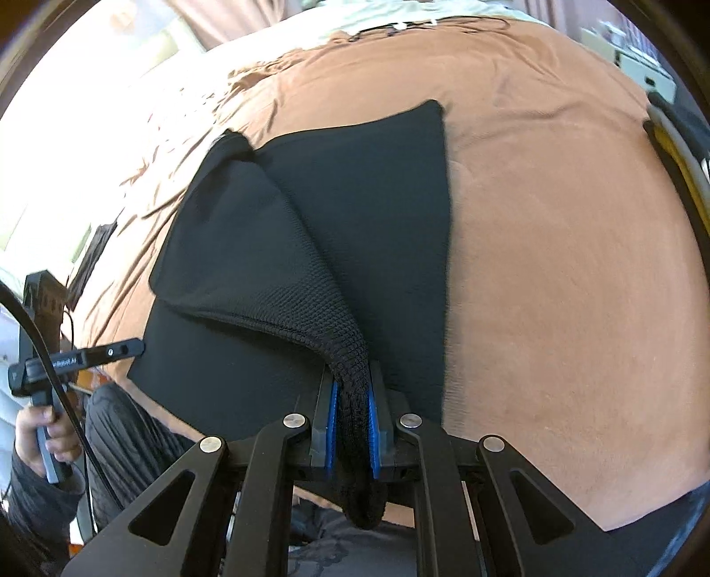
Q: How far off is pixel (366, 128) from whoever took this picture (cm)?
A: 24.7 centimeters
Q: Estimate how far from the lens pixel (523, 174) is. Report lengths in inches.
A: 7.7 inches
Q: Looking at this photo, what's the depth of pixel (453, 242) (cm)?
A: 19.1 centimeters
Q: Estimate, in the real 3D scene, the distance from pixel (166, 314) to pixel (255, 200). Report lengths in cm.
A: 14.5 centimeters
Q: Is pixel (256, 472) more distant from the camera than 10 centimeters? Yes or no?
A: no
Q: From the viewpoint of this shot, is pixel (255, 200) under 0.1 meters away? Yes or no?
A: no
